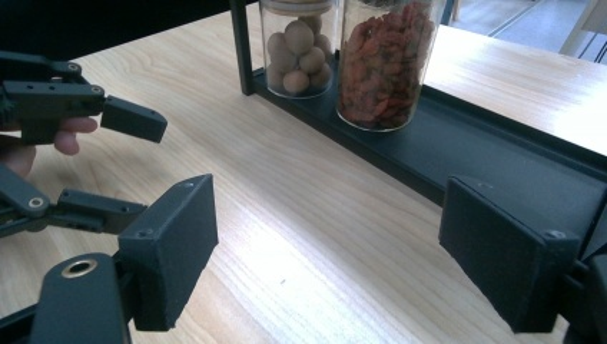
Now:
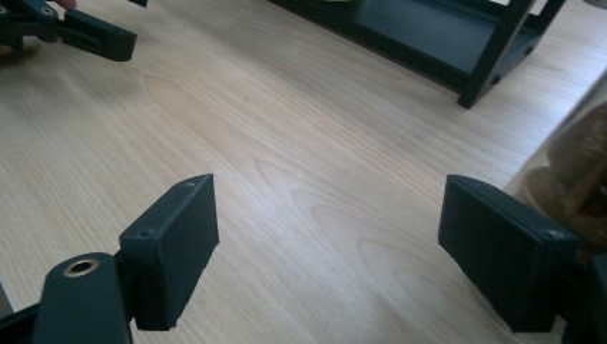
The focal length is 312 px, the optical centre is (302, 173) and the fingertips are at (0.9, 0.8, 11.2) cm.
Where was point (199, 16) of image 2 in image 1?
[219, 139]
